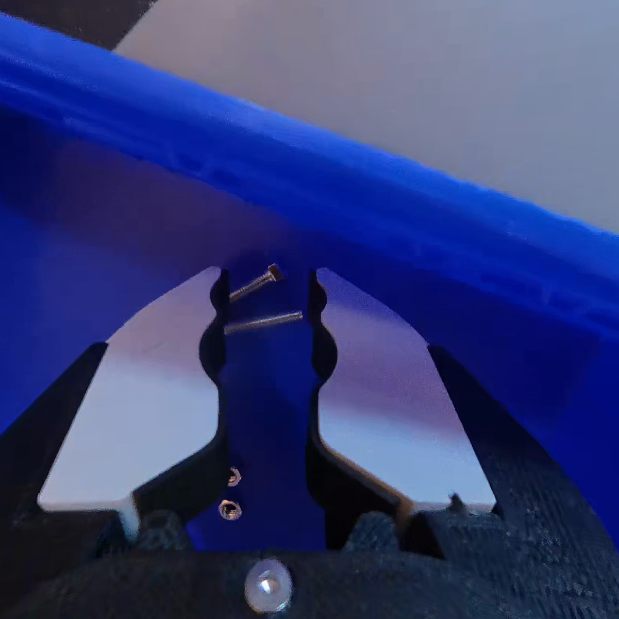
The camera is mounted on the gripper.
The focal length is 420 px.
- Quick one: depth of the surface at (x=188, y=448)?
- About 6.9 cm
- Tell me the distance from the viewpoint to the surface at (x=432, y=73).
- About 13.6 cm
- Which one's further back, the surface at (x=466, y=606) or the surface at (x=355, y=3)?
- The surface at (x=355, y=3)
